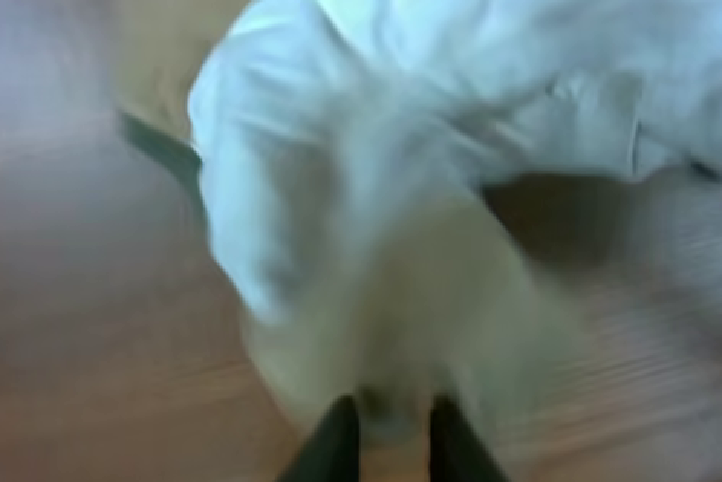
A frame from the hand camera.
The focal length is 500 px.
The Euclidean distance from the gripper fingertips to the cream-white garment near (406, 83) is 17.7 cm.
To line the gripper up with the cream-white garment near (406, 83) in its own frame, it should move 0.3 cm right and 3.7 cm up.
